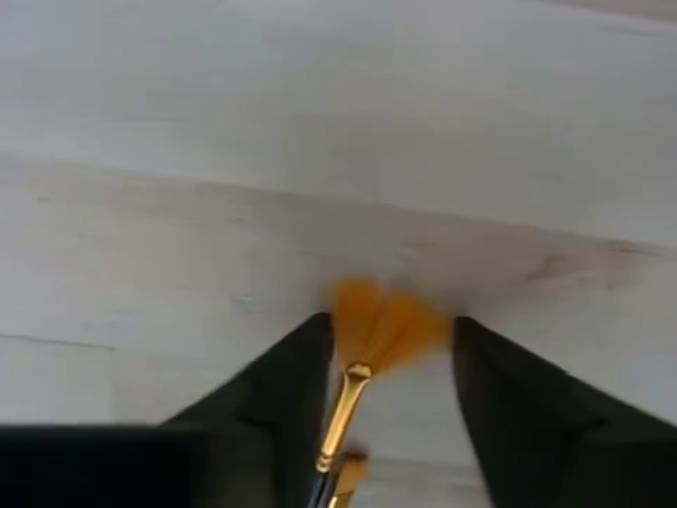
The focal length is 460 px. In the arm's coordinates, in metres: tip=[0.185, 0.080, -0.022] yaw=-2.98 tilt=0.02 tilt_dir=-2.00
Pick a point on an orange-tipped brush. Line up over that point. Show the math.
Orange-tipped brush: at (366, 346)
Where the gripper would land: (393, 334)
Offset right in the picture ≈ -0.006 m
Offset up in the picture ≈ -0.002 m
Picture right, in the arm's axes = (cos(yaw), sin(yaw)) = (cos(-2.98), sin(-2.98)) = (-0.987, -0.161)
Picture up, in the arm's axes = (-sin(yaw), cos(yaw)) = (0.161, -0.987)
Move = offset right × picture right + offset up × picture up = -0.006 × (-0.987, -0.161) + (-0.002) × (0.161, -0.987) = (0.006, 0.003) m
New position = tip + move = (0.185, 0.080) + (0.006, 0.003) = (0.191, 0.083) m
Length of the move = √(0.006² + 0.003²) = 0.007 m
Lined up before moving (within 0.02 m)? 0.007 < 0.02, so yes
